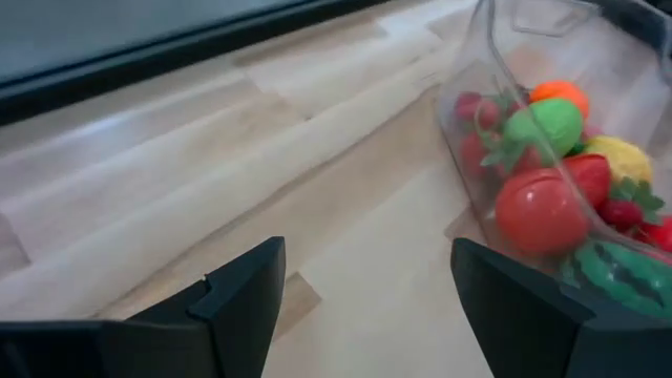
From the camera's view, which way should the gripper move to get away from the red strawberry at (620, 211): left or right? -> Left.
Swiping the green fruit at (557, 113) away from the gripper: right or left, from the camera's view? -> Right.
